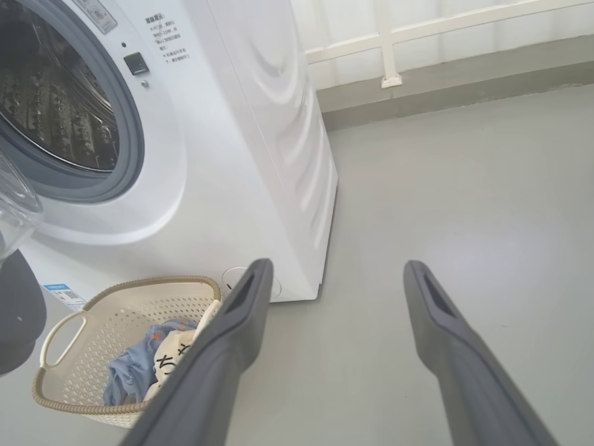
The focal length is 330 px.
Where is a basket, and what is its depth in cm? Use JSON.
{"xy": [99, 323], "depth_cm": 62.5}
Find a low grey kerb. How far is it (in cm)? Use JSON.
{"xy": [538, 54], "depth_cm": 108.9}
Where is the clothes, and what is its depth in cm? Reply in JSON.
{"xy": [146, 365], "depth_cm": 54.7}
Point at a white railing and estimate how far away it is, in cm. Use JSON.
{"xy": [507, 9], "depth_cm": 103.2}
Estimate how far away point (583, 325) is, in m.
0.490
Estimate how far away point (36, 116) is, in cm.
61.0
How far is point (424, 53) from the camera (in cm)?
124.8
